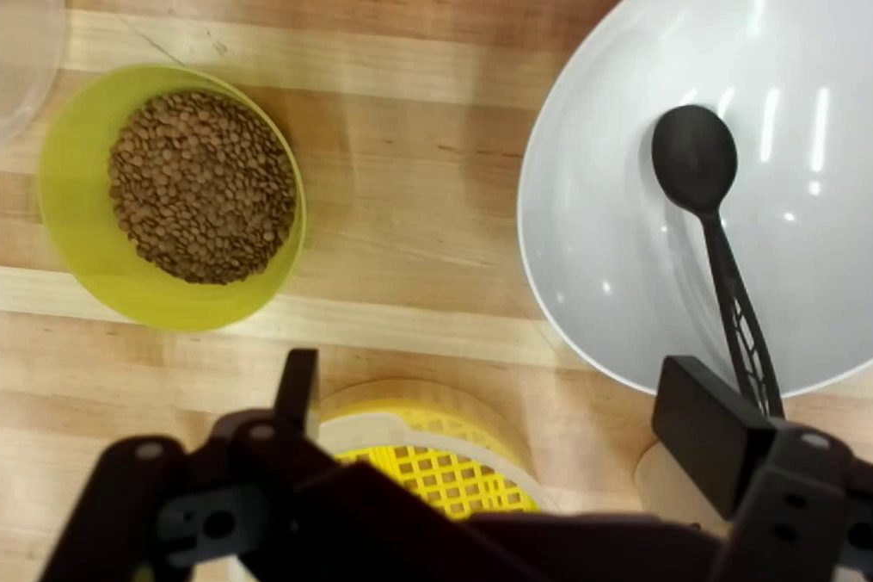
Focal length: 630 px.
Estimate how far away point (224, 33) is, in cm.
29.0
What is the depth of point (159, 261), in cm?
32.3
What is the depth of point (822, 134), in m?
0.276
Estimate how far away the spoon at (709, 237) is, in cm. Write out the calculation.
True span ~ 11.5 cm
Opposite edges: (685, 107), (733, 366)
Span in the image = sqrt((733 - 685)**2 + (366 - 107)**2) = 263 px
Depth = focal length * true span / span in the image = 630 * 11.5 / 263 = 27.5 cm
